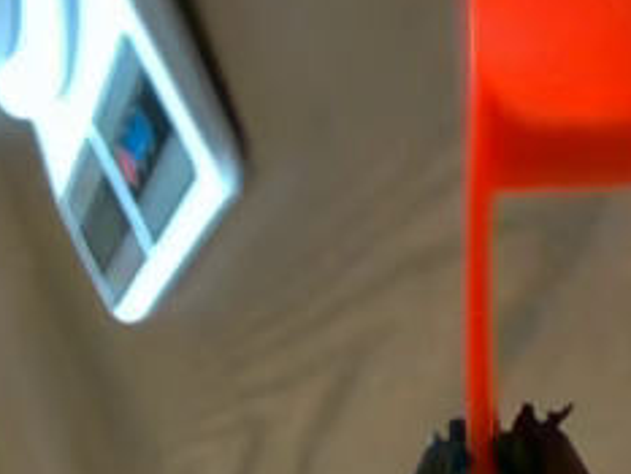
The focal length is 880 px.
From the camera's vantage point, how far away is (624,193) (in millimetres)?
153

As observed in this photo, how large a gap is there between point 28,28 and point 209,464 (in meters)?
0.189

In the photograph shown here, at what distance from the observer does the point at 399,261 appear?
0.224m

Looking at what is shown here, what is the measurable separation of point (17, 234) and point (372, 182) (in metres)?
0.455

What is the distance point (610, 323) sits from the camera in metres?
0.163

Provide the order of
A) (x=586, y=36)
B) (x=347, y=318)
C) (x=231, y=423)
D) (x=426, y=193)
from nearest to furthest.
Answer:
(x=586, y=36) < (x=426, y=193) < (x=347, y=318) < (x=231, y=423)

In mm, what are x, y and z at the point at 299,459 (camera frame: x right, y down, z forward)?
(-4, 74, 305)

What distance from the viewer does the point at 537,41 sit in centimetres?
8.5

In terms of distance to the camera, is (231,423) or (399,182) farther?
(231,423)

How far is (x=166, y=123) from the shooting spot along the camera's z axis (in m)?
0.292

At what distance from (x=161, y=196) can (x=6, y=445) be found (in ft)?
2.097

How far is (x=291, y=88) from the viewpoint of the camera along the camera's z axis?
25.3cm

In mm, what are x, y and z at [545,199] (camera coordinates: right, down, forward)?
(46, -8, 171)

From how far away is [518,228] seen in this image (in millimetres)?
181

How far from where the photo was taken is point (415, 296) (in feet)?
0.725

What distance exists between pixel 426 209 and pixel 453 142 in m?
0.021

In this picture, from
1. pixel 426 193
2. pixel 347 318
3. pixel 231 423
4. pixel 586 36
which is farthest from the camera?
pixel 231 423

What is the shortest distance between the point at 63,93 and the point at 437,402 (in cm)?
21.6

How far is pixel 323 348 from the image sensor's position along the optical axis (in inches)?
10.69

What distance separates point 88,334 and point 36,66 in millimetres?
208

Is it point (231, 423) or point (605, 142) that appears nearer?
point (605, 142)

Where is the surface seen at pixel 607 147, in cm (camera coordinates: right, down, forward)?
(3.2, -1.0, 9.3)
